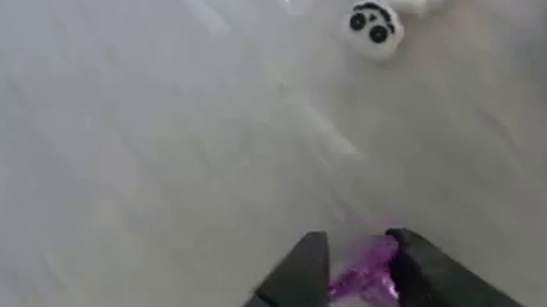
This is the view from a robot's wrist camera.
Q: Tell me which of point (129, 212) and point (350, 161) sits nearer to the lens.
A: point (350, 161)
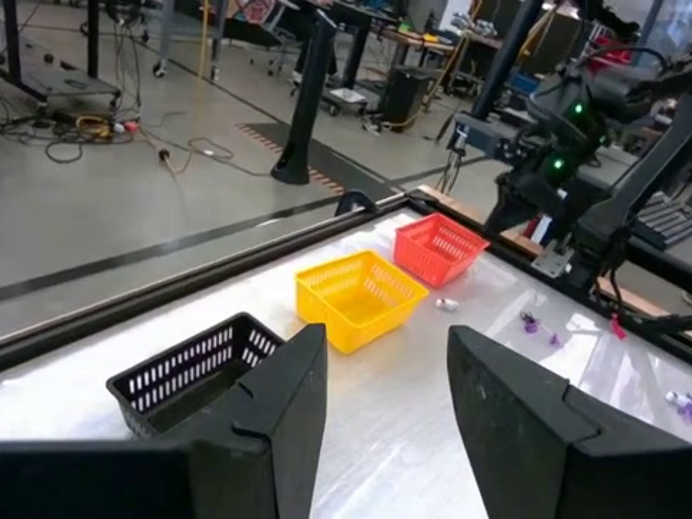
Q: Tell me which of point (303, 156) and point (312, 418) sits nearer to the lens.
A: point (312, 418)
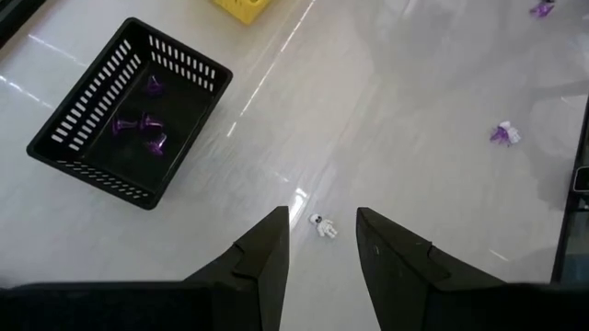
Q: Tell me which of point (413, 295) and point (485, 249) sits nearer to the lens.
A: point (413, 295)
